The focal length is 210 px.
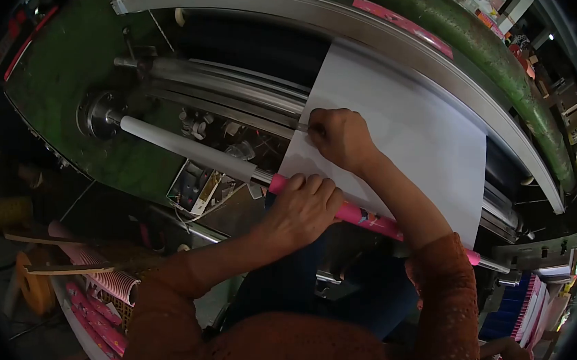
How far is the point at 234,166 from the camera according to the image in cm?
29.7

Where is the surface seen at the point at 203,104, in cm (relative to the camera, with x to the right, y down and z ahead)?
(-16.0, -14.3, 35.6)

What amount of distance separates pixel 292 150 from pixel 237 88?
0.537 ft

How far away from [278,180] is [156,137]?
0.225m

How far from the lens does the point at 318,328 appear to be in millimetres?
244

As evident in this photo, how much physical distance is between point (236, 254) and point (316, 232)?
11.5 cm

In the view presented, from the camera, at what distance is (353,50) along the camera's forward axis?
35.7 centimetres

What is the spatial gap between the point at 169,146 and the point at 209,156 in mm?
78

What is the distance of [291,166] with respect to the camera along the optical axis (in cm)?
33.6

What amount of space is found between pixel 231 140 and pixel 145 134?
2.249 feet

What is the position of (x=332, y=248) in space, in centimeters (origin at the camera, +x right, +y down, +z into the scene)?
(19.5, 30.7, 89.0)

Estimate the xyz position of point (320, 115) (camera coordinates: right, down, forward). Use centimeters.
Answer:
(4.6, -9.2, 28.5)

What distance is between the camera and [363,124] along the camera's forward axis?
27.4 cm

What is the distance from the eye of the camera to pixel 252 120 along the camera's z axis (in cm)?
35.0

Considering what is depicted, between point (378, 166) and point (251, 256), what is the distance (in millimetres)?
203

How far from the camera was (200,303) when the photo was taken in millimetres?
1010

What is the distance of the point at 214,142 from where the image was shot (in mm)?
962

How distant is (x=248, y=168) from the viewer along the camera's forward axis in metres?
0.295
